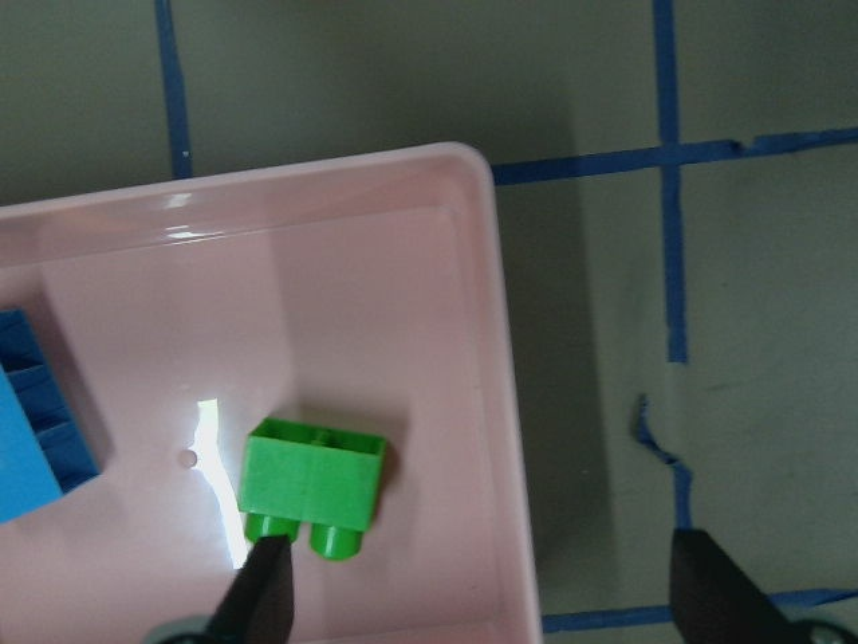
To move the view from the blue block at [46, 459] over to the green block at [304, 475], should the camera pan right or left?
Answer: Right
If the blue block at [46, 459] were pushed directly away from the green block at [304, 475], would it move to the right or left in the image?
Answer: Left
